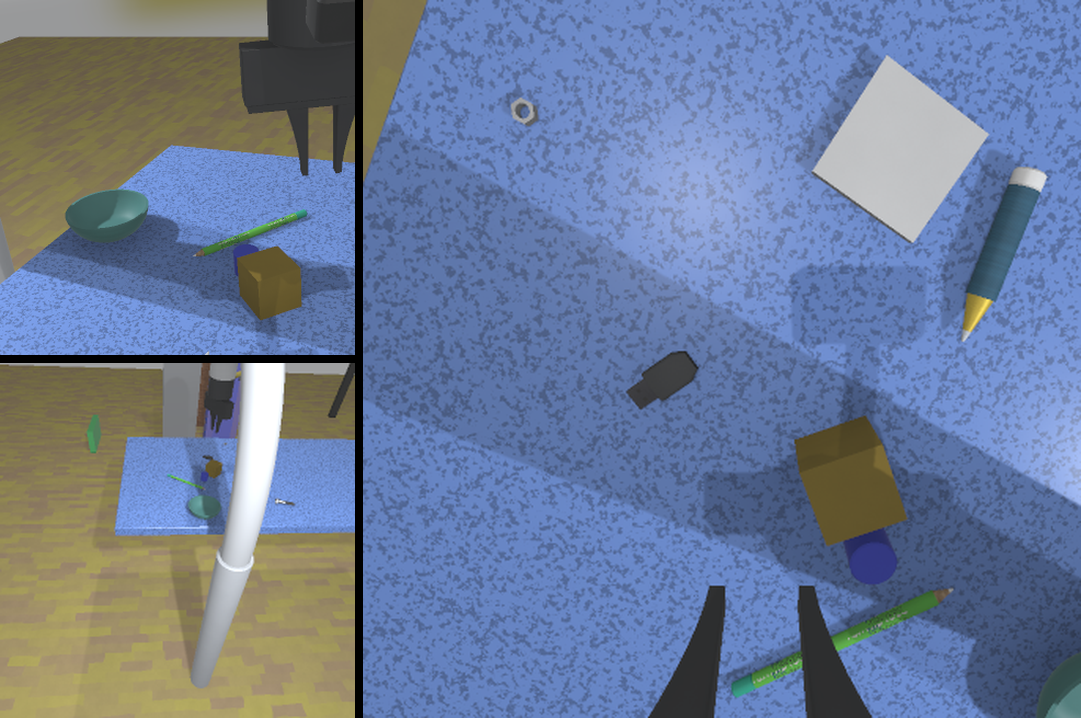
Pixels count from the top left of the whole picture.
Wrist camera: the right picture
Which of these is nearer to the robot's fingertips: the tile seen at (899, 151) or the nut?

The tile.

how far in front of the tool tip is the plug, along the approach

12.1 centimeters.

Give the distance from the end effector fingertips to the marker seen at (1001, 243).

18.9 centimeters.

which way to nudge the arm for the cylinder, left or right

Right.

If you want to line up with the plug, is it a left or a right move?

Left.

